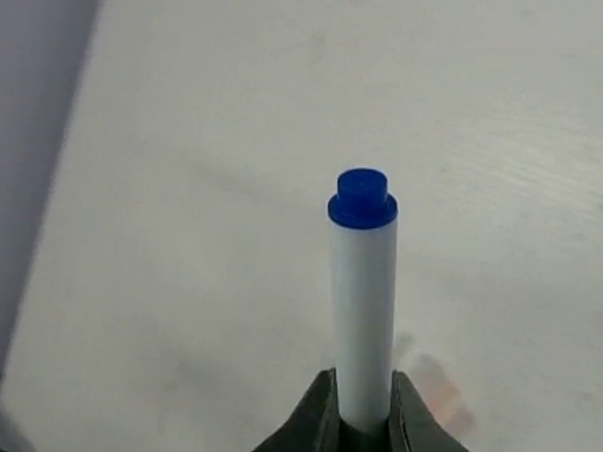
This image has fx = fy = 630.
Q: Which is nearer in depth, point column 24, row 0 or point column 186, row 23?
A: Looking at point column 24, row 0 and point column 186, row 23, the camera sits closer to point column 186, row 23.
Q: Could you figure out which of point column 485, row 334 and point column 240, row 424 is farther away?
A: Checking point column 485, row 334 against point column 240, row 424, the farther from the camera turns out to be point column 240, row 424.
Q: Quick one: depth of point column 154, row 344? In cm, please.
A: The range from the camera to point column 154, row 344 is 51.2cm.
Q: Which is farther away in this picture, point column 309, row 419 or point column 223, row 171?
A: Of the pair point column 309, row 419 and point column 223, row 171, the one farther out is point column 223, row 171.
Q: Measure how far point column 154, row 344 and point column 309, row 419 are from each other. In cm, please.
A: A string stretched from point column 154, row 344 to point column 309, row 419 would measure 42.6cm.
